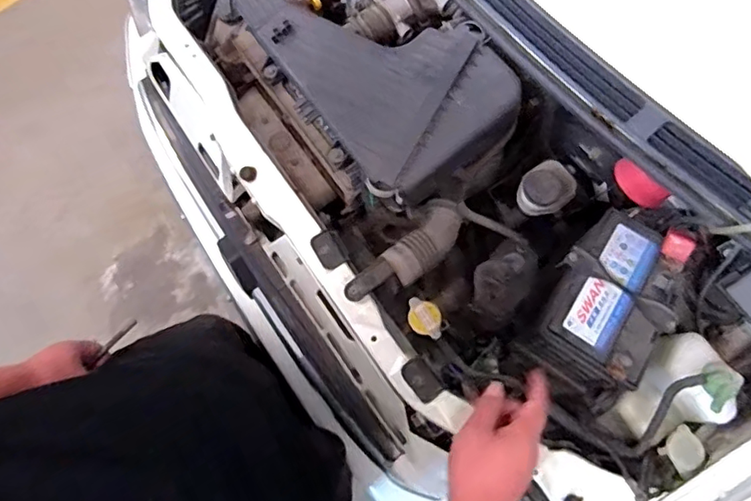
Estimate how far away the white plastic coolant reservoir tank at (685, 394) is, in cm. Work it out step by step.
Edge pixels: (719, 354), (635, 439)
Physical size ≈ 15.6 cm
Size in the image = √((719 - 635)² + (439 - 354)²) = 120 px
Focal length ≈ 530 px
Depth = focal length × physical size / size in the image = 530 × 15.6 / 120 = 68.9 cm
